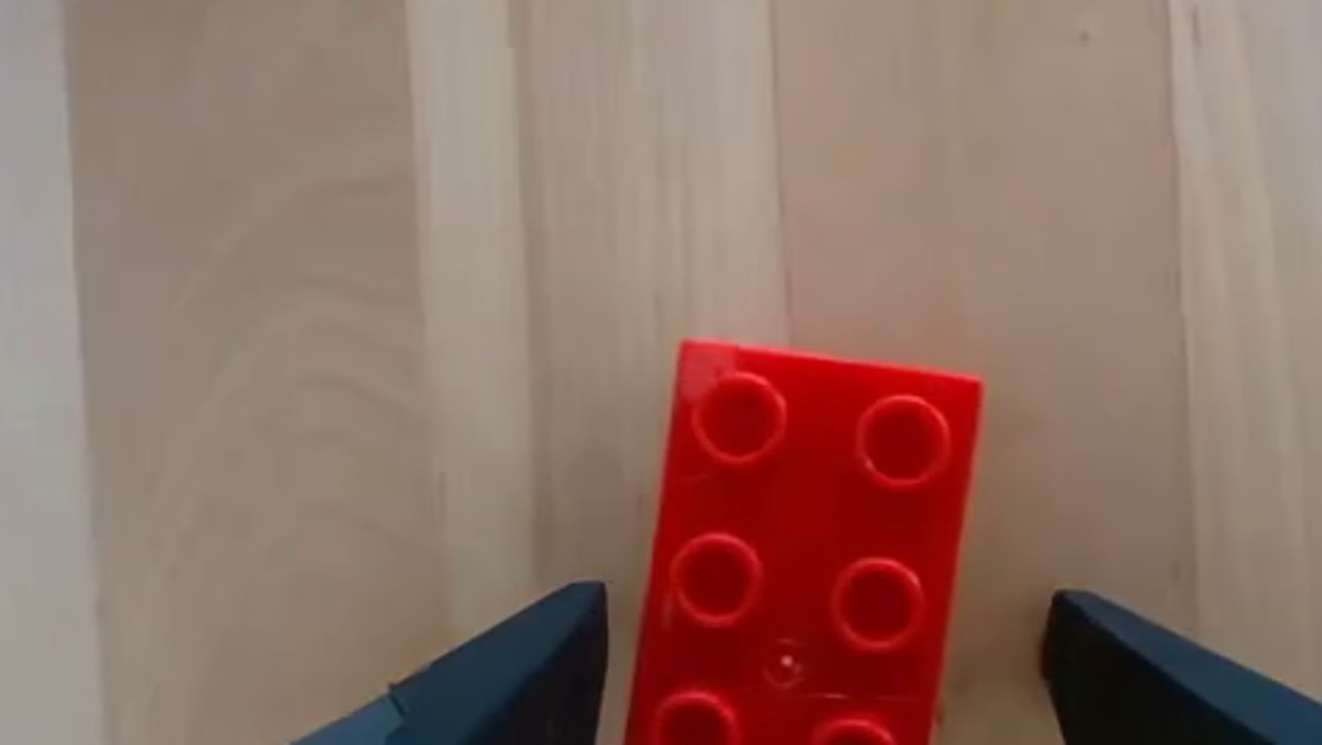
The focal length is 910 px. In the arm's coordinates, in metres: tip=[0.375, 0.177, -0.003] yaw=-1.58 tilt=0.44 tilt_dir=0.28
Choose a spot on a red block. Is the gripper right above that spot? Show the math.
Red block: pixel (807, 668)
Going straight down, the gripper lands at: (833, 626)
Offset right in the image ~ -0.002 m
Offset up in the image ~ -0.003 m
Image right, in the arm's axes = (cos(yaw), sin(yaw)) = (cos(-1.58), sin(-1.58)) = (-0.009, -1.000)
Image up, in the arm's axes = (-sin(yaw), cos(yaw)) = (1.000, -0.009)
Move = offset right * image right + offset up * image up = -0.002 * (-0.009, -1.000) + (-0.003) * (1.000, -0.009) = (-0.003, 0.002) m
New position = tip + move = (0.375, 0.177) + (-0.003, 0.002) = (0.372, 0.179) m
Length of the move = sqrt((-0.003)**2 + 0.002**2) = 0.004 m
Lined up (within 0.02 m)? 0.004 < 0.02, so yes
